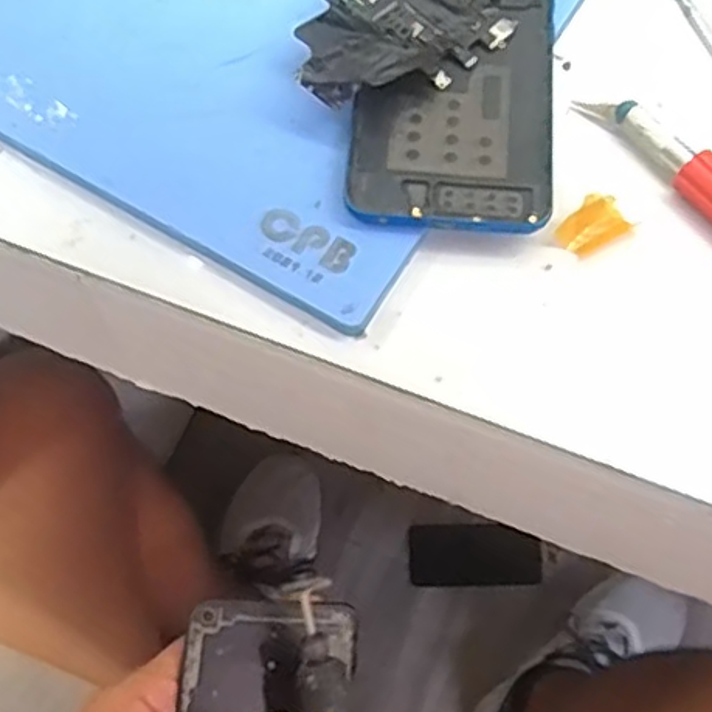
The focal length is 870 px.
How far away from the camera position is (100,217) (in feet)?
1.080

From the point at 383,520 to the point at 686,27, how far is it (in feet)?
2.519

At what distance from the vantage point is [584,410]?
0.300m

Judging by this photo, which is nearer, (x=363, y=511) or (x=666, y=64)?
(x=666, y=64)

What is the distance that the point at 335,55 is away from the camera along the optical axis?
0.329 meters

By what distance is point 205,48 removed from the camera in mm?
352

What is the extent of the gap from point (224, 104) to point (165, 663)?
0.222m

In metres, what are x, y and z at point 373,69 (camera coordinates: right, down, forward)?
(0.007, -0.109, 0.329)

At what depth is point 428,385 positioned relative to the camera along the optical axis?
0.990 feet

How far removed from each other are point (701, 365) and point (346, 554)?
2.498 feet

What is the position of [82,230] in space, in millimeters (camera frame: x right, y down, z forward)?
(-102, -47, 327)

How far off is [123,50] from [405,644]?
2.617ft

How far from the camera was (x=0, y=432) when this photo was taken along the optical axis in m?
0.536

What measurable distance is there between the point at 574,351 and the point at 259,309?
0.114m

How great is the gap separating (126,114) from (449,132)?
4.97 inches

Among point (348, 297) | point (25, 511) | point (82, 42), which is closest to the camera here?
point (348, 297)

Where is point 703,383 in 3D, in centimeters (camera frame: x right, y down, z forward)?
(12.3, 1.0, 30.4)

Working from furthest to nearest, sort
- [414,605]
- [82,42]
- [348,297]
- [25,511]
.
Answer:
[414,605]
[25,511]
[82,42]
[348,297]

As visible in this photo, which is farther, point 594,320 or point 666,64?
point 666,64

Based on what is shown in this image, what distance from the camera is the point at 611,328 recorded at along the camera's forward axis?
1.027 feet

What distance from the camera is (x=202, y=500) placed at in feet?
3.587

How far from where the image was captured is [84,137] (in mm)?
340
